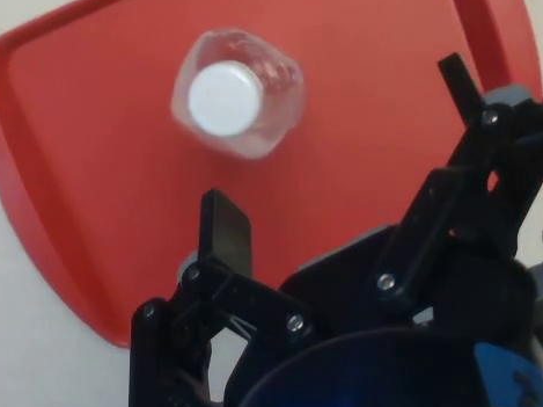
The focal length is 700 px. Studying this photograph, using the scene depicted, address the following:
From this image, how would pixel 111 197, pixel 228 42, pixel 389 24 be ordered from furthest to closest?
pixel 111 197 > pixel 389 24 > pixel 228 42

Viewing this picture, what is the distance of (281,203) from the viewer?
1.770ft

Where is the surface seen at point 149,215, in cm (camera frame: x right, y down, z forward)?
(-9.5, 0.9, 54.7)

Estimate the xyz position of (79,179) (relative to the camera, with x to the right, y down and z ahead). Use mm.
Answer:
(-149, -19, 545)

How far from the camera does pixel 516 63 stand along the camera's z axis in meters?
0.489

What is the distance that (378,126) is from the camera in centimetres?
52.6

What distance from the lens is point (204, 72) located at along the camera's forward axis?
1.000ft

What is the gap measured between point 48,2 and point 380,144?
266mm

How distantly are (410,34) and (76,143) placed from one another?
260 mm

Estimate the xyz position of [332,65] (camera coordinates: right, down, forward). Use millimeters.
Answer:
(44, -100, 520)

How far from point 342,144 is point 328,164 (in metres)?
0.018

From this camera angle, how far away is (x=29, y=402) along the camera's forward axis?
1.921 feet

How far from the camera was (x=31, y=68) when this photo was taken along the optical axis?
1.746 feet

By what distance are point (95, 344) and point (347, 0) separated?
1.091 ft

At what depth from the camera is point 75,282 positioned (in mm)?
539

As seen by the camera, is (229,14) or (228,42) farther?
(229,14)

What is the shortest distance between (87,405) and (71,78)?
0.880ft

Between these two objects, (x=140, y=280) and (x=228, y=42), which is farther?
(x=140, y=280)

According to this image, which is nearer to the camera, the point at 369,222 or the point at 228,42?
the point at 228,42

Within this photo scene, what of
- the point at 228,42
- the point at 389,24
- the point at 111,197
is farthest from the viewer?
the point at 111,197

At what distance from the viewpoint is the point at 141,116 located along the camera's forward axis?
534 mm

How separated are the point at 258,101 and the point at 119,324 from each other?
0.313 meters

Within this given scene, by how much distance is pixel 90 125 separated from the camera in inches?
21.16
